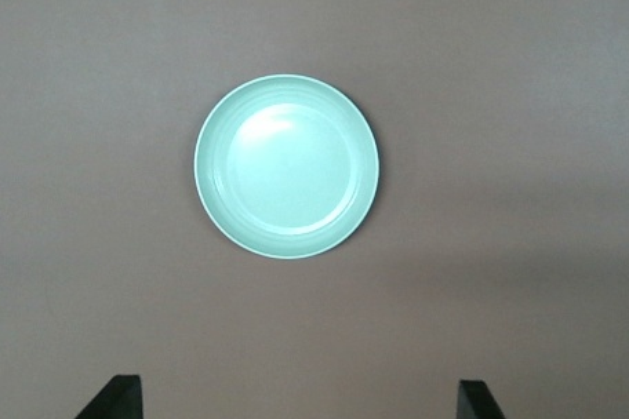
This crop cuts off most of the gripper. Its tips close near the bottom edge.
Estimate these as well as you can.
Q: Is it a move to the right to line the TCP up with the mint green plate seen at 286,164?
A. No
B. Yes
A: A. No
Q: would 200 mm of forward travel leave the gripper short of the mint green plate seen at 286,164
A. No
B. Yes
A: B. Yes
